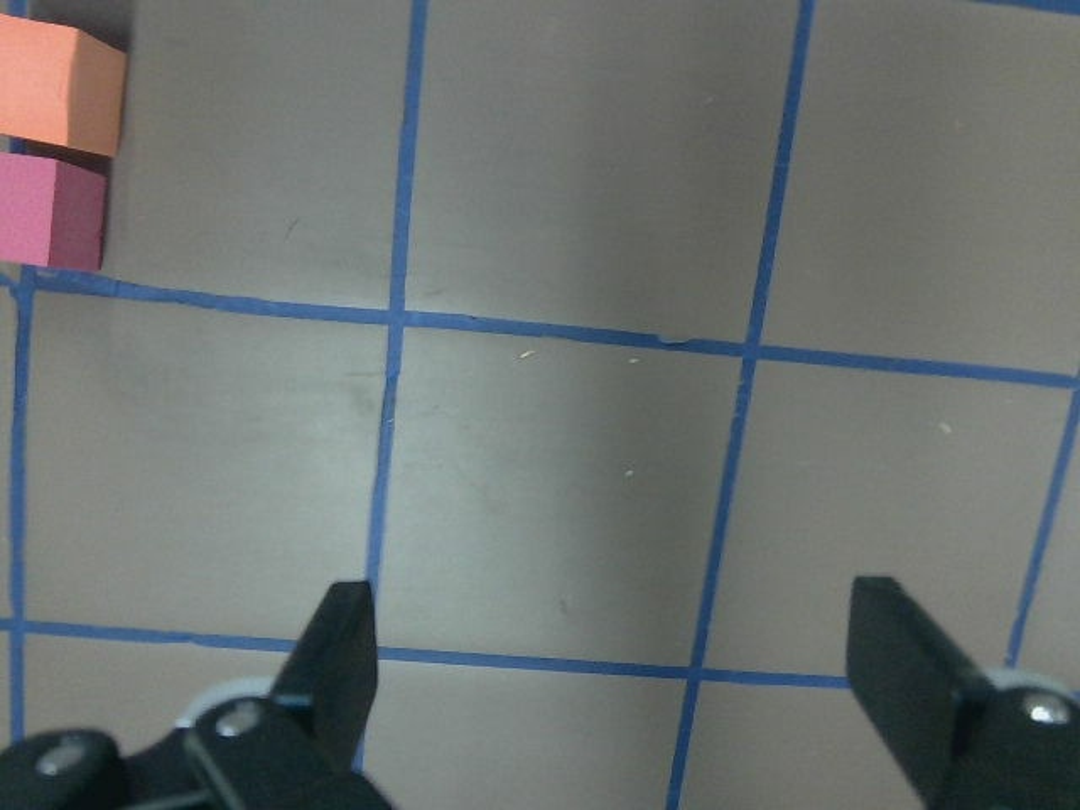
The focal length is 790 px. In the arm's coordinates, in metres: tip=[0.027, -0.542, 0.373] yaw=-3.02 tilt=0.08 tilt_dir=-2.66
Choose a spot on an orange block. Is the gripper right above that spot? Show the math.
Orange block: pixel (61, 76)
Going straight down, the gripper lands at: (541, 361)
Gap right in the picture: about -0.259 m
Gap up in the picture: about 0.171 m
Picture right, in the arm's axes = (cos(yaw), sin(yaw)) = (cos(-3.02), sin(-3.02)) = (-0.993, -0.121)
Picture up, in the arm's axes = (-sin(yaw), cos(yaw)) = (0.121, -0.993)
Move = gap right * picture right + gap up * picture up = -0.259 * (-0.993, -0.121) + 0.171 * (0.121, -0.993) = (0.278, -0.138) m
New position = tip + move = (0.027, -0.542) + (0.278, -0.138) = (0.305, -0.680) m
Length of the move = sqrt(0.278^2 + (-0.138)^2) = 0.310 m
Lined up (within 0.02 m)? 0.310 >= 0.02, so no
